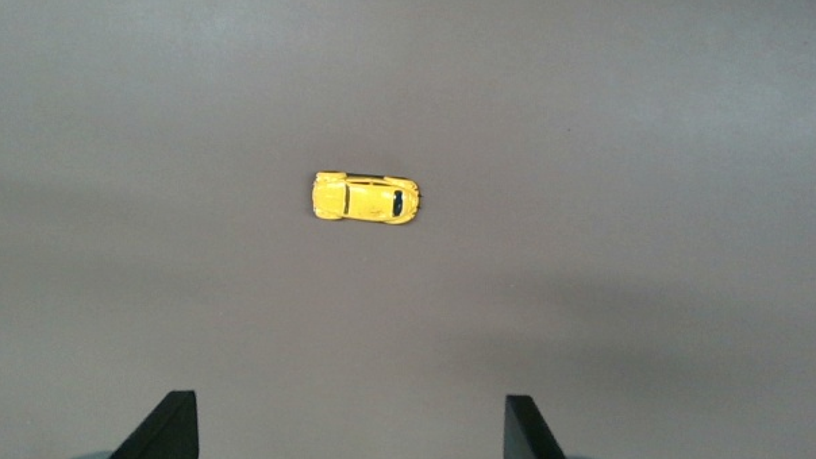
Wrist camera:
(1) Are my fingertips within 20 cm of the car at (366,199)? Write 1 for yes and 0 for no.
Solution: 0
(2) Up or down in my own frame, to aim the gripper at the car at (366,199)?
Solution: up
